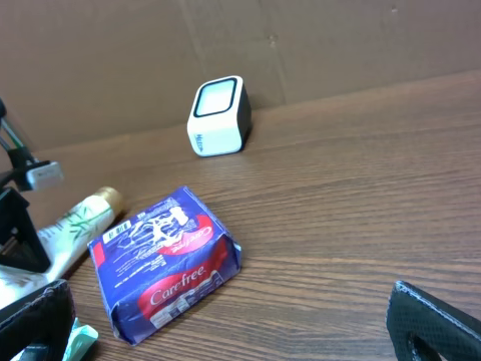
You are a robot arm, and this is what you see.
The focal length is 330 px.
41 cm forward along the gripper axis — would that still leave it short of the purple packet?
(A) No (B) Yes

A

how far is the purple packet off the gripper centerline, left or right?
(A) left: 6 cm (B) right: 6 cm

A

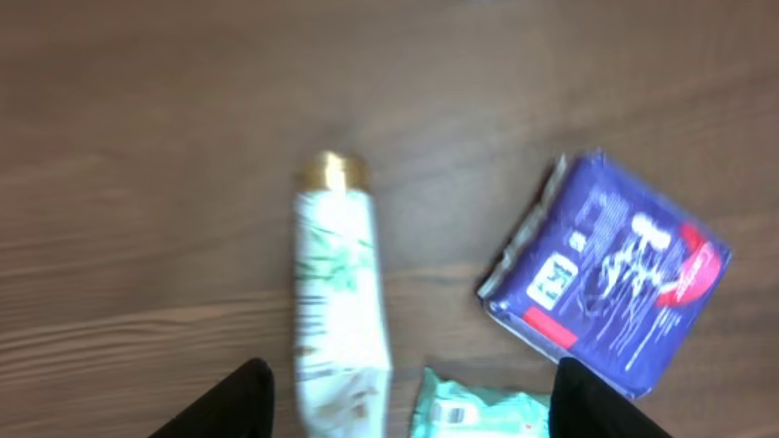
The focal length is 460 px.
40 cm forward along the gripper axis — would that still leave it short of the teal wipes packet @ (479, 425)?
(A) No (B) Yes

A

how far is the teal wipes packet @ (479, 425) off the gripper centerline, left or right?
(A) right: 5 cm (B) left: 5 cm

A

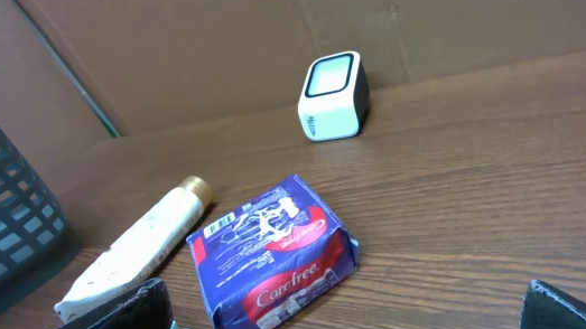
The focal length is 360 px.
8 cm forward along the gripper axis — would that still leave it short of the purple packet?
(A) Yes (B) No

A

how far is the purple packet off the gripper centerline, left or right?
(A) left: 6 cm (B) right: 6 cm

A

